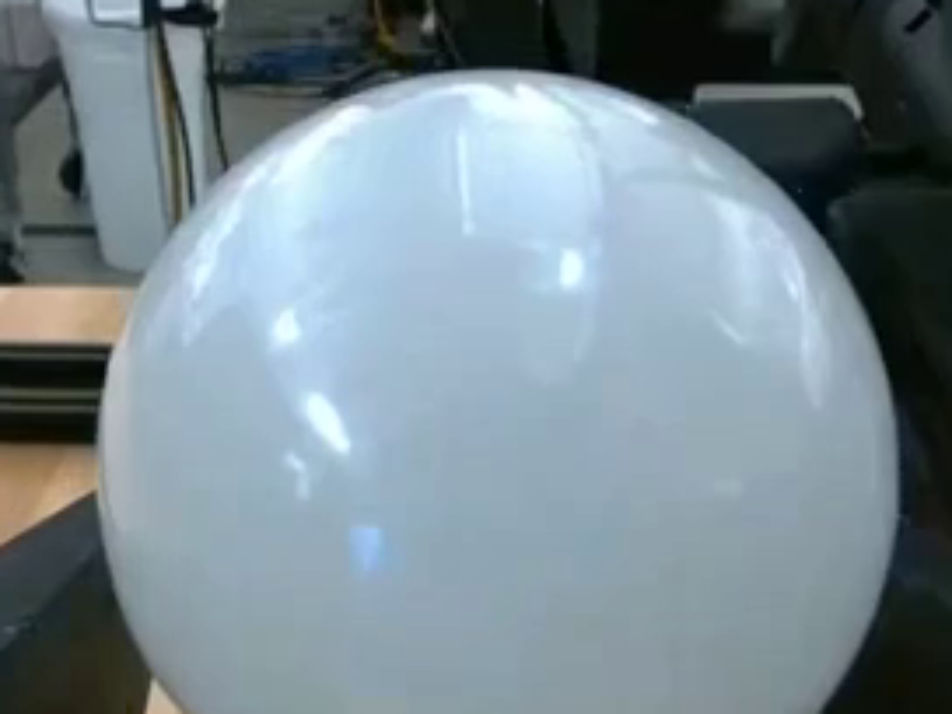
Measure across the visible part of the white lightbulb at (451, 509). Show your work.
Actual size ~ 5.2 cm
Edge pixels: (99, 509), (897, 509)
Size in pixels = 897 - 99 = 798 px
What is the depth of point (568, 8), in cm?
81.6
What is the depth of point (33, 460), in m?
0.582
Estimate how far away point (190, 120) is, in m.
1.175
